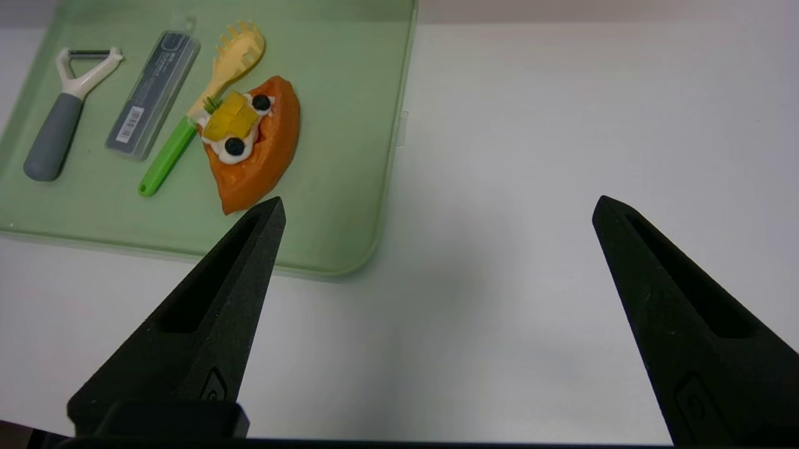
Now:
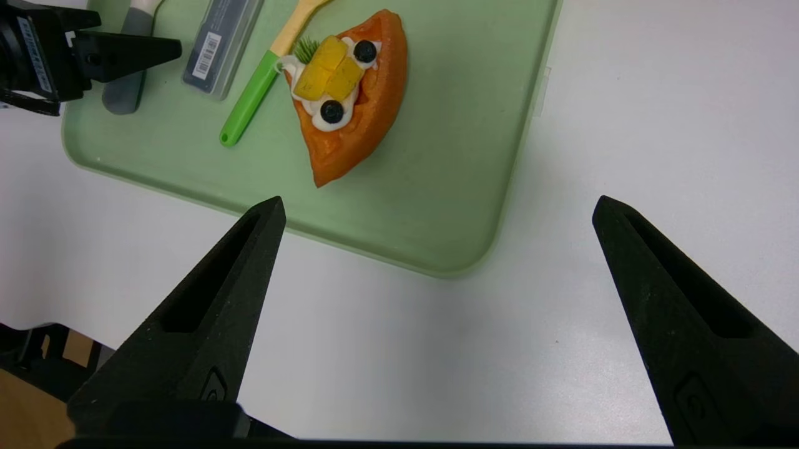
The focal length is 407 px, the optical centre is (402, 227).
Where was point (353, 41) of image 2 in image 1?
[251, 95]
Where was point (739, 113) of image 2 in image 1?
[535, 128]
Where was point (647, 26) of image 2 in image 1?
[467, 79]
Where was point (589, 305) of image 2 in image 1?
[457, 282]
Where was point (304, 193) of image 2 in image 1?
[215, 222]
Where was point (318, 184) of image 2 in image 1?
[226, 212]
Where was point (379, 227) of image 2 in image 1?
[282, 245]
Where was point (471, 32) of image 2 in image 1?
[346, 92]
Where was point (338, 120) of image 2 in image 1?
[240, 152]
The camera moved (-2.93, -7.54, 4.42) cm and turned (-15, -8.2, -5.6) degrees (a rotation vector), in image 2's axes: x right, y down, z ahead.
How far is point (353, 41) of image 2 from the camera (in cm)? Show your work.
In image 1: (251, 95)
Lens distortion: small
Corrected for the turn = (251, 95) rotated by (15, 8.2, 5.6) degrees = (319, -41)
Parallax in y = -41 - 41 = -82 px
Pixels from centre = -41 - 227 = -268 px
Depth = (focal length * move down - pixels from centre * move ahead) / parallax = (407 * (-7.54) - (-268) * 4.42) / (-82) = (-3068.78 - (-1184.56)) / (-82) = -1884.22 / (-82) = 23.0 cm
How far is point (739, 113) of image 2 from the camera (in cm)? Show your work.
In image 1: (535, 128)
Lens distortion: small
Corrected for the turn = (535, 128) rotated by (15, 8.2, 5.6) degrees = (639, 13)
Parallax in x = 639 - 739 = -100 px
Pixels from centre = 639 - 402 = 237 px
Depth = (focal length * move right - pixels from centre * move ahead) / parallax = (407 * (-2.93) - 237 * 4.42) / (-100) = (-1192.51 - 1047.54) / (-100) = -2240.05 / (-100) = 22.4 cm
